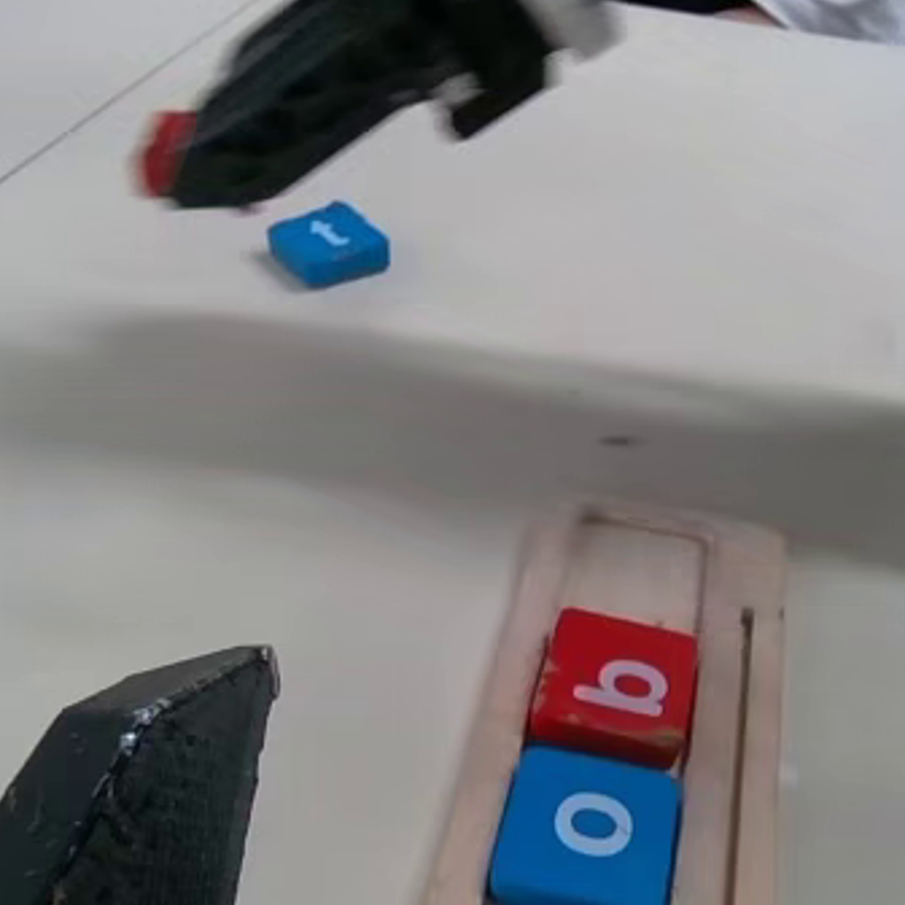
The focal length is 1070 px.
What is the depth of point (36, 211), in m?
0.364
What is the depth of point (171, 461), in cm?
27.1
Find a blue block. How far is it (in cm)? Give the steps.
Location: (329, 243)
Endpoints: (271, 266), (378, 230)
Size in pixels = √((378 - 271)² + (266 - 230)²) = 113 px
Real size ≈ 3.8 cm
Distance = focal length × real size / size in pixels = 1070 × 3.8 / 113 = 36.0 cm
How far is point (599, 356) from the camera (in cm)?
32.8
